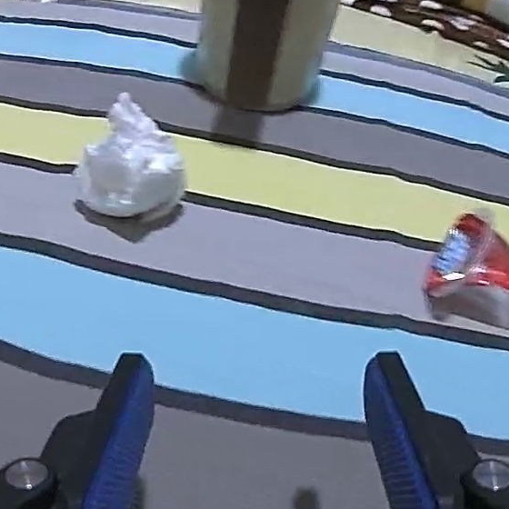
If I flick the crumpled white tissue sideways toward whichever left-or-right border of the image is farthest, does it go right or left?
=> right
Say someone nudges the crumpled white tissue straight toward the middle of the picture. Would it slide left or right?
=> right
